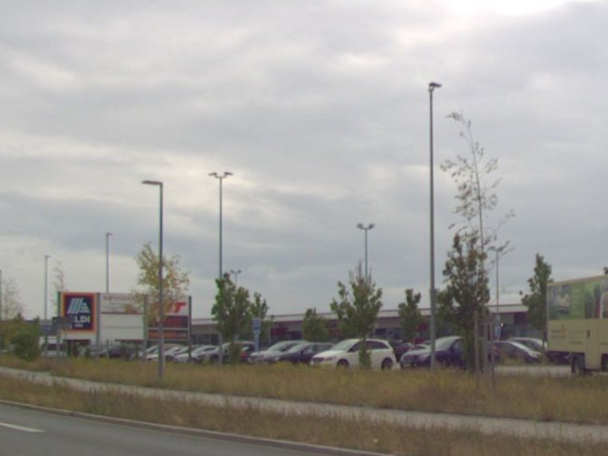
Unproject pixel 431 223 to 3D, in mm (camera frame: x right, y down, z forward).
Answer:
(4693, -163, 32274)

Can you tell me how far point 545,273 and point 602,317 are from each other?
18864mm

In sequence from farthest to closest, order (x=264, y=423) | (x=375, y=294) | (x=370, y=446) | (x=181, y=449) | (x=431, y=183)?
1. (x=375, y=294)
2. (x=431, y=183)
3. (x=264, y=423)
4. (x=181, y=449)
5. (x=370, y=446)

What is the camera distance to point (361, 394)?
23143mm

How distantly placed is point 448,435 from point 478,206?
823 centimetres

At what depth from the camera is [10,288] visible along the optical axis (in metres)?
79.0

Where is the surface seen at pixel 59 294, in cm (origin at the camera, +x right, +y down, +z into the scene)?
(-1539, 422, 5877)

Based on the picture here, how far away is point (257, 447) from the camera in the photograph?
1428 cm

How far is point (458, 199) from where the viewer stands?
21.3m

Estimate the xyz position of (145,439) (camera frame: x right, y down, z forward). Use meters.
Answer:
(-2.75, 3.63, 15.75)

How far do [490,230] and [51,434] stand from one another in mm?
10833

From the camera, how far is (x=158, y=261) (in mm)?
37485

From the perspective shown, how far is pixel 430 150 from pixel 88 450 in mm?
21237

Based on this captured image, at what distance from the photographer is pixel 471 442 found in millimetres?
13657

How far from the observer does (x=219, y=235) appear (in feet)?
163

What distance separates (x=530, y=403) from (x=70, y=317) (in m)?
40.3

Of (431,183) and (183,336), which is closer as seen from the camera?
(431,183)

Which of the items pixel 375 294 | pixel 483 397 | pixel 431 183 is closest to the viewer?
pixel 483 397

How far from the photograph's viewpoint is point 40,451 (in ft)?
44.7

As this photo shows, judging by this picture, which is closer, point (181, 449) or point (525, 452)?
point (525, 452)

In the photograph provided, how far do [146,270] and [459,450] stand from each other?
87.5 ft

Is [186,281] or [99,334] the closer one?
[186,281]

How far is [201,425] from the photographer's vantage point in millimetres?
16451
